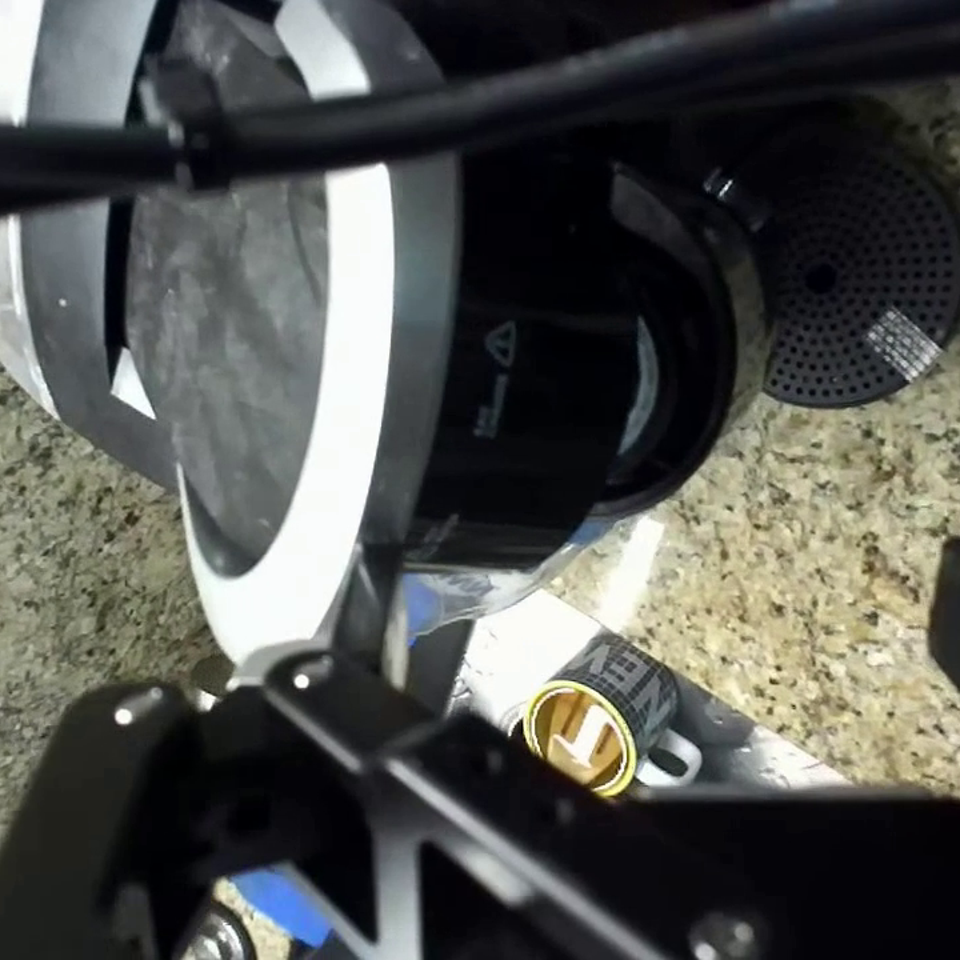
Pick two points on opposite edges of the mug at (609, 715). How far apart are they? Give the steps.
True span: about 13.5 cm
Opposite edges: (551, 678), (697, 773)
Span in pixels = sqrt((697 - 551)^2 + (773 - 678)^2) = 174 px
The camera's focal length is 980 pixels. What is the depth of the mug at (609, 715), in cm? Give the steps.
Depth = focal length * true span / span in pixels = 980 * 13.5 / 174 = 76.0 cm
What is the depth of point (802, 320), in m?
0.450
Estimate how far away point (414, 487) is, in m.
0.193
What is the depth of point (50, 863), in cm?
8.5
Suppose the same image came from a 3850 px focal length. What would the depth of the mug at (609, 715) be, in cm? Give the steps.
Depth = focal length * true span / span in pixels = 3850 * 13.5 / 174 = 298.7 cm
